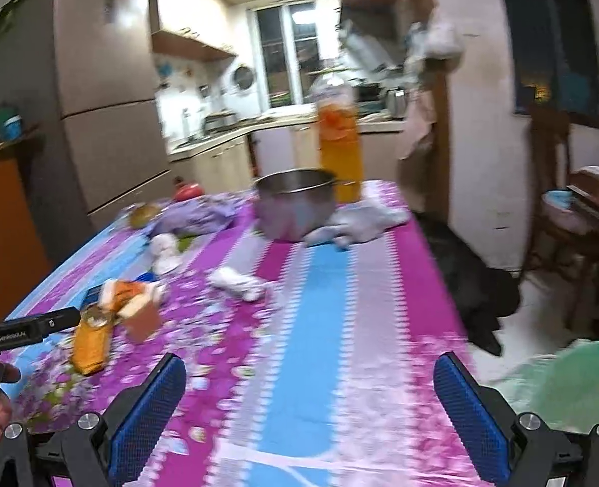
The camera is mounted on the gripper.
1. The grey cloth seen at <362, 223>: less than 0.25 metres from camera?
no
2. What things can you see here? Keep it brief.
Pot, orange container, cloths, packs, tablecloth, chair, counter, window
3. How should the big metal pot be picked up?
Grip it firmly and keep it level in case there is something inside.
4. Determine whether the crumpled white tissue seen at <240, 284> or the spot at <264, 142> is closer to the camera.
the crumpled white tissue seen at <240, 284>
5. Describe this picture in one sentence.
A gripper's view of a cluttered table with a bright striped cover, with a kitchen counter and a window behind it.
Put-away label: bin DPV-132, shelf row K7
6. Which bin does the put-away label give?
The label gives bin DPV-132.
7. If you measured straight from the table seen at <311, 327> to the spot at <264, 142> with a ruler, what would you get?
about 2.920 metres
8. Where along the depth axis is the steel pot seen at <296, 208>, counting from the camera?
about 0.467 metres
